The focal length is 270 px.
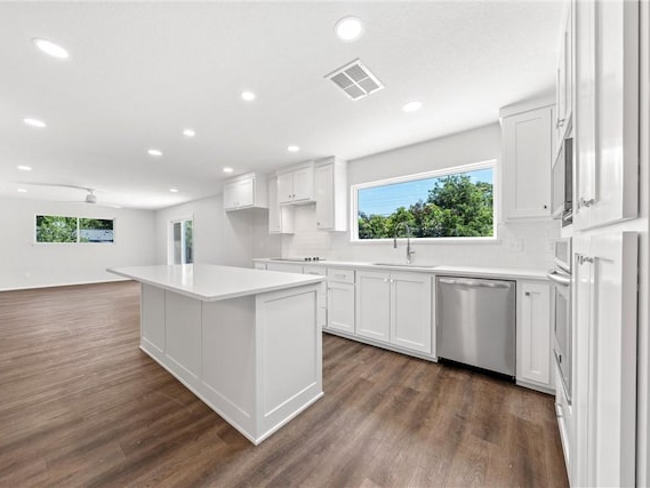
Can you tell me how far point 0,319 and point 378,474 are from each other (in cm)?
602

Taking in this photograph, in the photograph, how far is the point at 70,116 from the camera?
8.10ft

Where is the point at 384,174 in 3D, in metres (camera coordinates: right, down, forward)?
(0.80, -0.96, 3.67)

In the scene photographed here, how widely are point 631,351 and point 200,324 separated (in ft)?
7.20

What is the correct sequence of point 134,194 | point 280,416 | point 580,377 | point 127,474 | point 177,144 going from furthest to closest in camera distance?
point 134,194
point 177,144
point 280,416
point 127,474
point 580,377

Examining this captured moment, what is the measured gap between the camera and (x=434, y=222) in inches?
130

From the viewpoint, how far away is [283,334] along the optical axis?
1744 mm

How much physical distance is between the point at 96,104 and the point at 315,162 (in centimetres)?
255

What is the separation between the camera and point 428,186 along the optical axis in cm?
336

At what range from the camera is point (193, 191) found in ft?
20.4

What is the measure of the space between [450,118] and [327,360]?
2.70 meters

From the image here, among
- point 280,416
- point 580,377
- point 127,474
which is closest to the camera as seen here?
point 580,377

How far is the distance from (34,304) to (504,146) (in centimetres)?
814

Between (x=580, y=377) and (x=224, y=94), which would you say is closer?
(x=580, y=377)

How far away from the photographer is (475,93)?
7.38 feet

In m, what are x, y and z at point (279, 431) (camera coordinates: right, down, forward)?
(-0.29, 1.18, 1.66)

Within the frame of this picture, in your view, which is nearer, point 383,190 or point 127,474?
point 127,474

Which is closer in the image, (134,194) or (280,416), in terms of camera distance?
(280,416)

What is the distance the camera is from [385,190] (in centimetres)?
373

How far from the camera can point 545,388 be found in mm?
2118

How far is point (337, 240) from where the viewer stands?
13.6ft

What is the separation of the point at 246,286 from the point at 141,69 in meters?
1.73

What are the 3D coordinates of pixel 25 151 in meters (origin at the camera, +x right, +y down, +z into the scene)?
(-4.00, -1.24, 3.41)
